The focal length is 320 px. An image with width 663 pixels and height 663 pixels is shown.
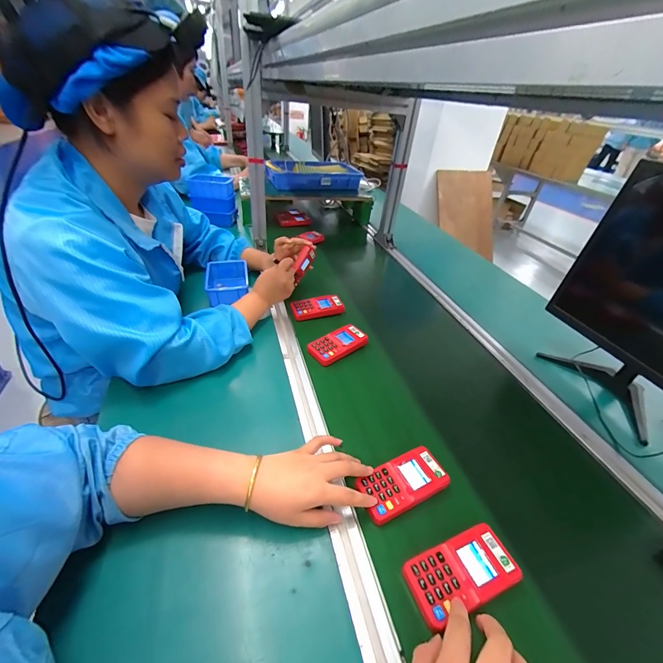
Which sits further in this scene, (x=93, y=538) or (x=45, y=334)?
(x=45, y=334)

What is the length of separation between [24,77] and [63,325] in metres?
0.342

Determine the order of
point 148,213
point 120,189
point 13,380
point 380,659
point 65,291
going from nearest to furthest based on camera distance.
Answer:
point 380,659
point 65,291
point 120,189
point 148,213
point 13,380

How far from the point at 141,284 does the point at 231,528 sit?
0.380 metres

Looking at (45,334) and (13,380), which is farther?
(13,380)

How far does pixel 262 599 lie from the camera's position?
1.096ft

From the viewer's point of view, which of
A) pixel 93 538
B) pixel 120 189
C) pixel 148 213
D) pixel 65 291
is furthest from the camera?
pixel 148 213

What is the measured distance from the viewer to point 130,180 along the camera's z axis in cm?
52.0

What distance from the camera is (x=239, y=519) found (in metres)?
0.389

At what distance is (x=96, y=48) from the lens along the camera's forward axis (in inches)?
15.85

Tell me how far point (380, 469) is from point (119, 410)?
1.373 feet

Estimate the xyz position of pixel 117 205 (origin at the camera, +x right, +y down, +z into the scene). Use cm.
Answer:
(-36.2, -21.3, 53.6)

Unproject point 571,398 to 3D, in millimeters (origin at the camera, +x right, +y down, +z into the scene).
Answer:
(496, 140, 657)

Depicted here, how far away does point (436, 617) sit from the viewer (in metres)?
0.321

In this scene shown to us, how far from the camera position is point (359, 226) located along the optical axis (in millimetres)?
1202

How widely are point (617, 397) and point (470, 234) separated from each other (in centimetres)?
178.4

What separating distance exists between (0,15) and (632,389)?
3.741 ft

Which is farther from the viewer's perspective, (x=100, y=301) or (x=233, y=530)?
(x=100, y=301)

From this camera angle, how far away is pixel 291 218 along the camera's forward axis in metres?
1.194

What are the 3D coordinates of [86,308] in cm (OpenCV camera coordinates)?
(-36.1, -3.4, 46.7)

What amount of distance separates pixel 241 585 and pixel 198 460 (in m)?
0.140

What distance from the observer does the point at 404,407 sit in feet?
2.526

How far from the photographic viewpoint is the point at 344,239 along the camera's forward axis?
1.173 m
